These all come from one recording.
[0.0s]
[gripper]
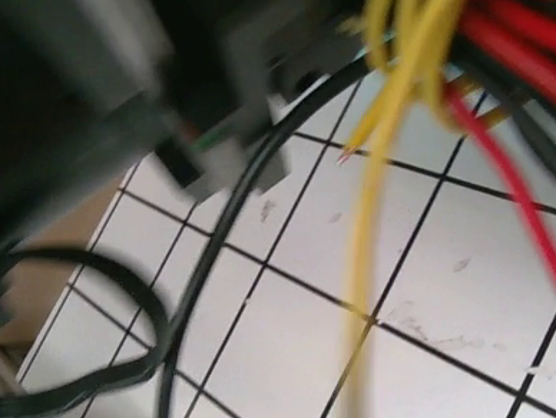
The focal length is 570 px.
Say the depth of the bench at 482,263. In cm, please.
Approximately 31.5cm
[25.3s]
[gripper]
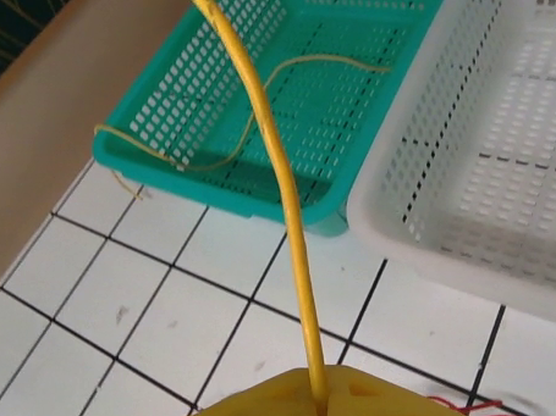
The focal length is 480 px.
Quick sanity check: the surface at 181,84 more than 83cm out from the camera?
Nope
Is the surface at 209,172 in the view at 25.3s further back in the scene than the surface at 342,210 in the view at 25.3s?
Yep
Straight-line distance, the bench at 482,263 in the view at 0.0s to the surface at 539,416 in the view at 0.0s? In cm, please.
Approximately 8.9cm
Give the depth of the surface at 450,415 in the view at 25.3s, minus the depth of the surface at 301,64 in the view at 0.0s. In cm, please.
-2.4cm
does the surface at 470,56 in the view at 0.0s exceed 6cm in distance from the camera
Yep
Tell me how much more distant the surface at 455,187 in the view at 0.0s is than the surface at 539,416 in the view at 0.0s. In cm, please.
Approximately 7.9cm
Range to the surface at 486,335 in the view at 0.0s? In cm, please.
Approximately 29.8cm
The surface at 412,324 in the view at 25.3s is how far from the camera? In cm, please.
Approximately 37.0cm
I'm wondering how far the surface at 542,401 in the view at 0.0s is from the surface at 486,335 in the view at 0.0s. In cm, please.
Approximately 4.5cm
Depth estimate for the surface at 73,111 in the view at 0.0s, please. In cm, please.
Approximately 7.5cm
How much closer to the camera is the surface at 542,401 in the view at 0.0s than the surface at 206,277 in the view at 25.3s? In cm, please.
19.8cm
